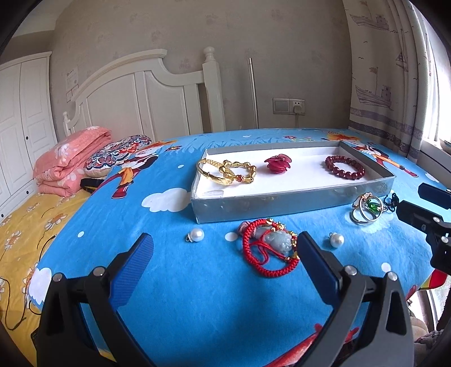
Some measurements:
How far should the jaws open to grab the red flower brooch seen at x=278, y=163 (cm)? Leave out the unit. 3.0
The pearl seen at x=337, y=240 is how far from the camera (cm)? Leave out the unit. 13.0
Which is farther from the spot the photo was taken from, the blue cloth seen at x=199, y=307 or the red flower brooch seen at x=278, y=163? red flower brooch
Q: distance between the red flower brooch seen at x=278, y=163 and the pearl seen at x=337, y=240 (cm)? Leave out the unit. 15.5
